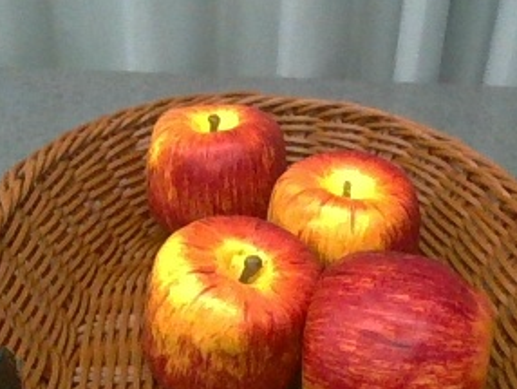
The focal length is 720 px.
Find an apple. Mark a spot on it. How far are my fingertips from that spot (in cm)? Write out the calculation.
Where the fingertips would meet: at (319, 334), depth ≈ 10.2 cm
Apple: at (400, 333), depth ≈ 22.4 cm
Ahead = object depth − fingertip depth = 22.4 − 10.2 = 12.2 cm
Right of the fingertips ≈ 3.8 cm
Down from the fingertips ≈ 2.2 cm
Straight-line distance = √(ahead² + right² + down²) = √(12.2² + 3.8² + 2.2²) = 13.0 cm
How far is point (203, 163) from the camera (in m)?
0.33
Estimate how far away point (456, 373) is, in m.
0.22
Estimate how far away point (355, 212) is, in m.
0.29
